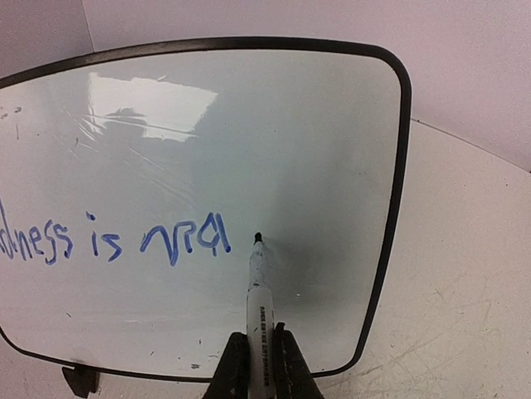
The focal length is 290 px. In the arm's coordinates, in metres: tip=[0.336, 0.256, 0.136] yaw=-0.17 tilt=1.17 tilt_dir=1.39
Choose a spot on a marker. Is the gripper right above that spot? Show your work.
Marker: pixel (256, 288)
Where the gripper would land: (265, 344)
Gap right in the image ≈ -0.003 m
Gap up in the image ≈ 0.021 m
Image right, in the arm's axes = (cos(yaw), sin(yaw)) = (cos(-0.17), sin(-0.17)) = (0.986, -0.169)
Image up, in the arm's axes = (-sin(yaw), cos(yaw)) = (0.169, 0.986)
Move = gap right × image right + gap up × image up = -0.003 × (0.986, -0.169) + 0.021 × (0.169, 0.986) = (0.001, 0.021) m
Goal = tip + move = (0.336, 0.256) + (0.001, 0.021) = (0.337, 0.277) m
Length of the move = √(0.001² + 0.021²) = 0.021 m
Lined up (within 0.02 m)? 0.021 ≥ 0.02, so no
